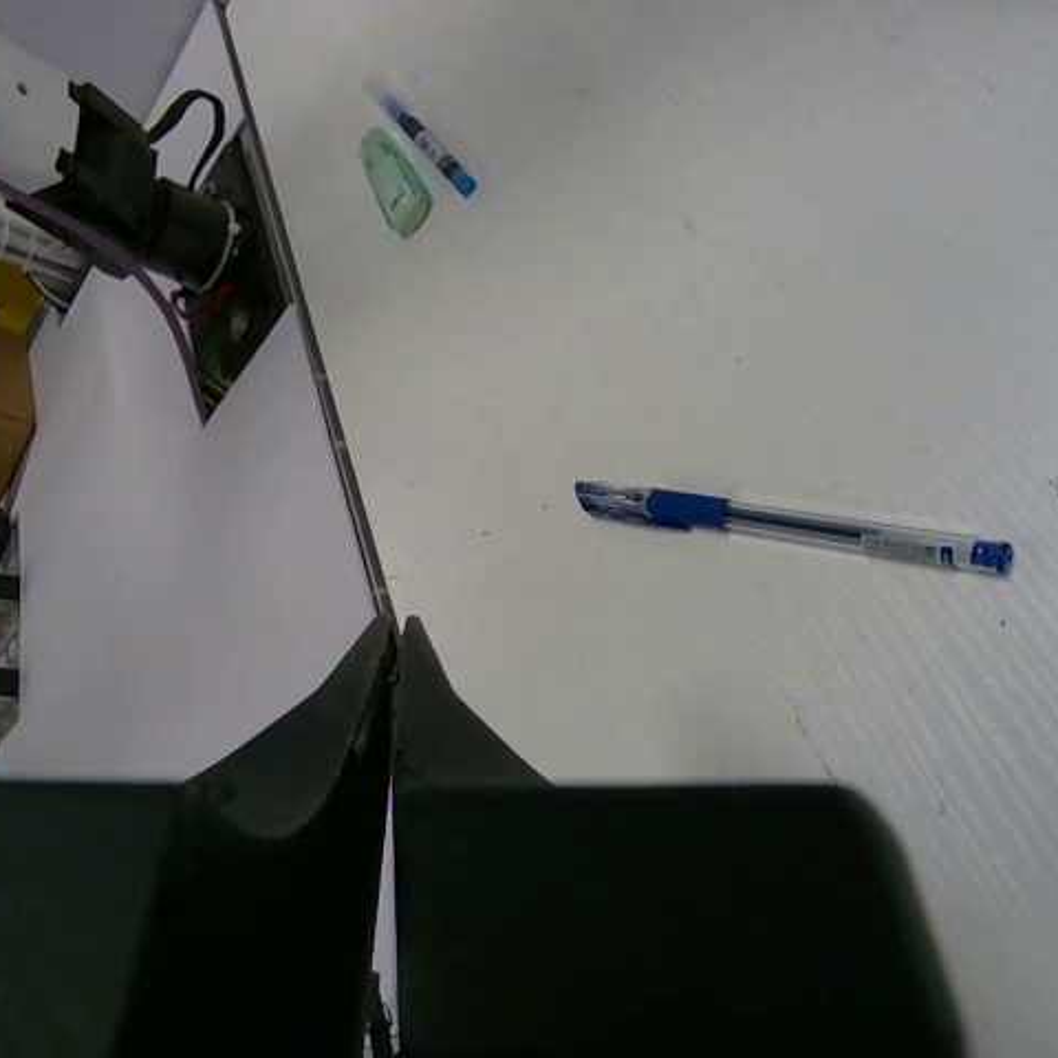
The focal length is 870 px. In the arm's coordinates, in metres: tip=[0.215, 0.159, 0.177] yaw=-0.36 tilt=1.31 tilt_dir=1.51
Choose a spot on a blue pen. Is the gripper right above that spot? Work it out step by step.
Blue pen: pixel (660, 508)
Where the gripper would land: (821, 709)
Gap right in the picture ≈ -0.047 m
Gap up in the picture ≈ 0.073 m
Picture right, in the arm's axes = (cos(yaw), sin(yaw)) = (cos(-0.36), sin(-0.36)) = (0.936, -0.352)
Picture up, in the arm's axes = (-sin(yaw), cos(yaw)) = (0.352, 0.936)
Move = gap right × picture right + gap up × picture up = -0.047 × (0.936, -0.352) + 0.073 × (0.352, 0.936) = (-0.018, 0.085) m
Goal = tip + move = (0.215, 0.159) + (-0.018, 0.085) = (0.197, 0.244) m
Distance to move = √((-0.018)² + 0.085²) = 0.087 m
Lined up (within 0.02 m)? 0.087 ≥ 0.02, so no
